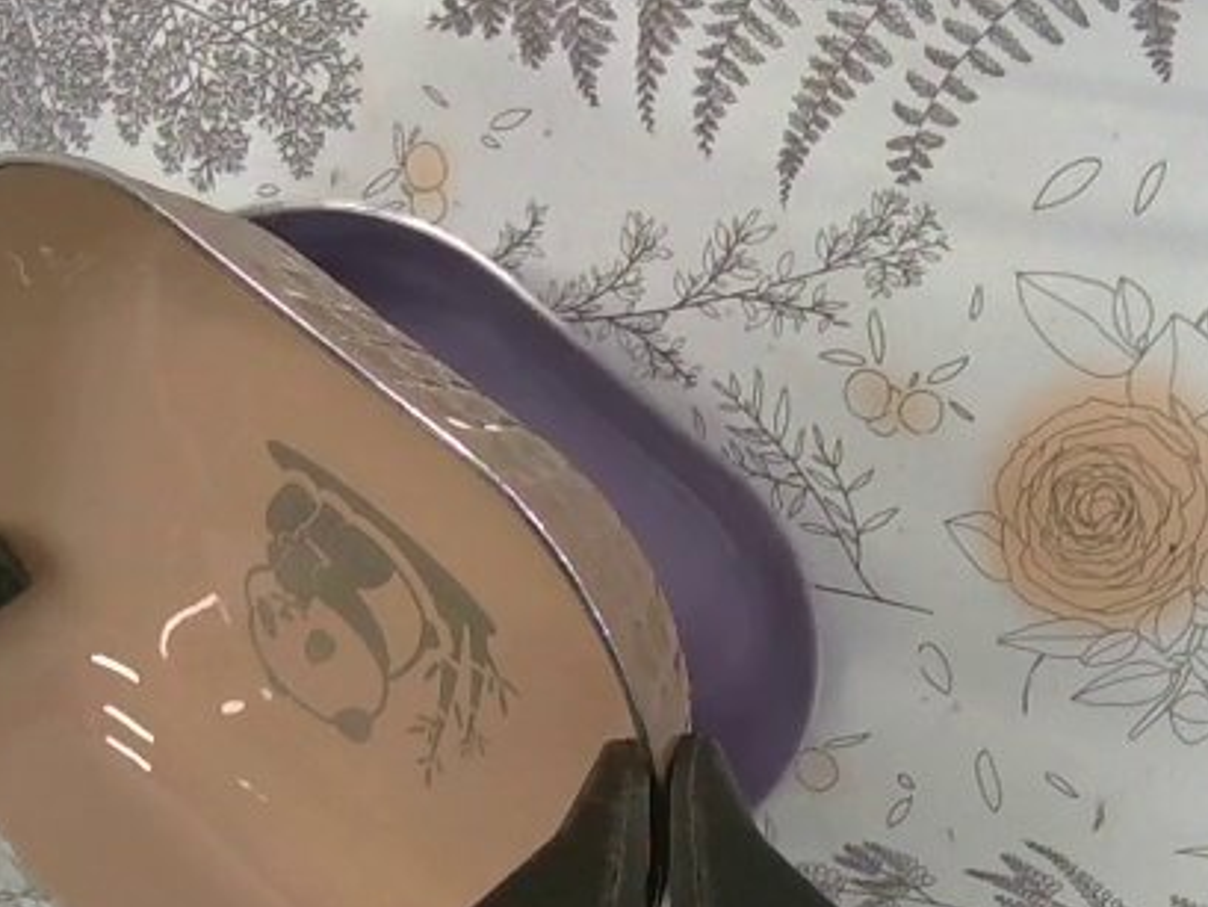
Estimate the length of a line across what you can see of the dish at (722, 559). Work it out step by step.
Actual size ≈ 14.0 cm
Opposite edges: (380, 211), (809, 714)
Size in pixels = sqrt((809 - 380)^2 + (714 - 211)^2) = 661 px
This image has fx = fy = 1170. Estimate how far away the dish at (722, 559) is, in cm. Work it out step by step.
Distance = focal length * actual size / size in pixels = 1170 * 14.0 / 661 = 24.8 cm
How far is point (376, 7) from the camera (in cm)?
23.8
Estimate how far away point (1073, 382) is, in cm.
20.7
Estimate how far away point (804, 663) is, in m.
0.235
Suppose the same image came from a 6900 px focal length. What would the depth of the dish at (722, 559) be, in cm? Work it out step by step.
Distance = focal length * actual size / size in pixels = 6900 * 14.0 / 661 = 146.1 cm
